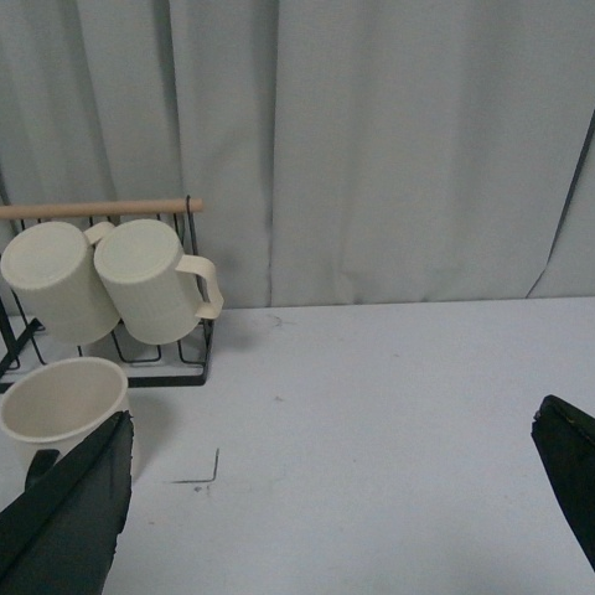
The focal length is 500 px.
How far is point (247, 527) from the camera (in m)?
0.37
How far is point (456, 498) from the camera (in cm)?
38.5
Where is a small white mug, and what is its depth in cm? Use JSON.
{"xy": [47, 260], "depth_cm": 41.2}
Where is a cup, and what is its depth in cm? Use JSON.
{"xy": [146, 273], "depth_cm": 40.7}
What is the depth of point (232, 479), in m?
0.41
